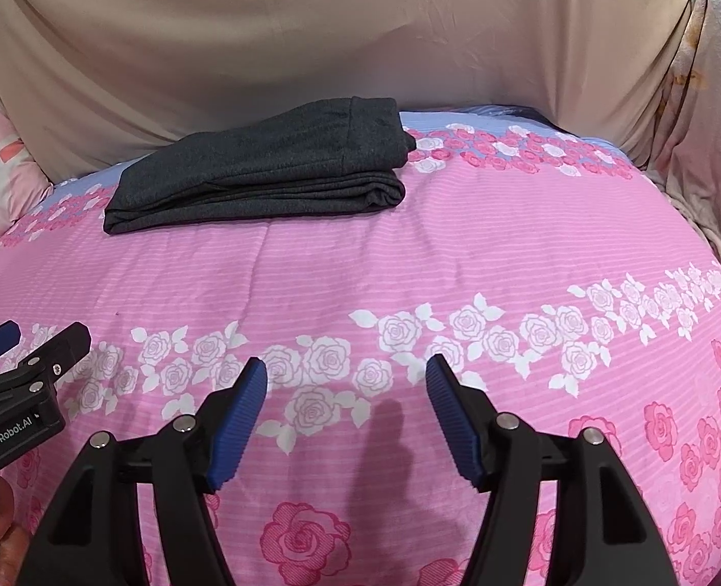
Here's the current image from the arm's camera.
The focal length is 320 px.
How far into the scene is the spot at pixel (446, 146), counting from the camera (inches)?
12.6 in

Tell me how far into the scene the spot at pixel (340, 479) sits, measured from the camera. I need it in inches.
4.4 in

What depth would a depth sensor at the camera report for the spot at pixel (334, 535) (inches)?
3.7 in

How far is the spot at pixel (404, 94) from the spot at pixel (443, 516) (inches)?
17.5 in

Do you think the spot at pixel (443, 516) or the spot at pixel (125, 349) is closer to the camera?
the spot at pixel (443, 516)

which of the spot at pixel (404, 94) and the spot at pixel (178, 297) does the camera see from farther away
the spot at pixel (404, 94)

